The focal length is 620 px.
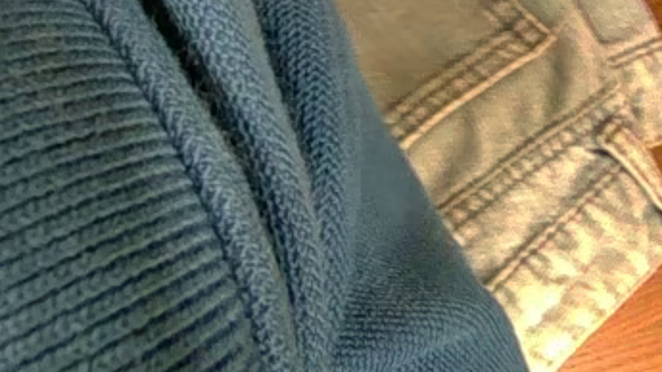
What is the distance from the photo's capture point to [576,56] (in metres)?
0.247

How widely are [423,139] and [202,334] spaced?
182 mm

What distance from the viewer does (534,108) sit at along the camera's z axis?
0.243 meters

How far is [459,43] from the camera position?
24.1cm

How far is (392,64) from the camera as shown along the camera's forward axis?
0.239 meters

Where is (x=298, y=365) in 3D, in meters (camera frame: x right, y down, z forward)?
(-0.004, 0.019, 0.067)

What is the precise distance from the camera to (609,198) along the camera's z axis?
0.245 m

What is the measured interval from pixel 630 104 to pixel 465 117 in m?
0.076

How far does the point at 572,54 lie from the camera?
0.247 meters

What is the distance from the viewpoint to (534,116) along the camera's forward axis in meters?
0.243

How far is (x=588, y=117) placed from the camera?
24.7 centimetres

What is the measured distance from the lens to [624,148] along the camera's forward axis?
0.806ft

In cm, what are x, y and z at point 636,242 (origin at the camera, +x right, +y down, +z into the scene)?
(11.3, 2.1, 24.8)

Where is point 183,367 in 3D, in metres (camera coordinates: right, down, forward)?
(-0.014, 0.017, 0.059)

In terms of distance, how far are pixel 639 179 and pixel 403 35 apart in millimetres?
103
